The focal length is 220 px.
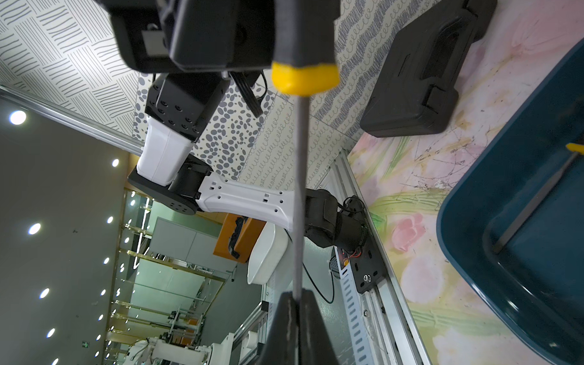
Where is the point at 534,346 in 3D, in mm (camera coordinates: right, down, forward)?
(166, 105, 147)

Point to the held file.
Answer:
(299,191)

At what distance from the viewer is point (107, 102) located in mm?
606

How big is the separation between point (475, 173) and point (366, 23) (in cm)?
44.7

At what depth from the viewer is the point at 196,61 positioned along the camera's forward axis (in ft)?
0.26

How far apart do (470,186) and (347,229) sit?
0.22m

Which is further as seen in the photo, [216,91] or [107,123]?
[107,123]

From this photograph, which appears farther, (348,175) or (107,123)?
(107,123)

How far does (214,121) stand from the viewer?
2.066 ft

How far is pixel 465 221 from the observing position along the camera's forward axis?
9.76 inches

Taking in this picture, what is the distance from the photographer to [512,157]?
223 mm

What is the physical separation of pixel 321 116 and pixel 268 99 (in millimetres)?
157

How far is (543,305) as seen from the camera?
0.19m

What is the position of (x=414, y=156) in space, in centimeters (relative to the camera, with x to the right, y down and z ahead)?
(23.0, -4.6, 40.2)

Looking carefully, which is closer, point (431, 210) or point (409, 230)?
point (431, 210)

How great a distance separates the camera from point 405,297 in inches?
12.61

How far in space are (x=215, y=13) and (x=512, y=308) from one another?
27.7 centimetres

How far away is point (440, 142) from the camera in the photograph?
35.8 cm
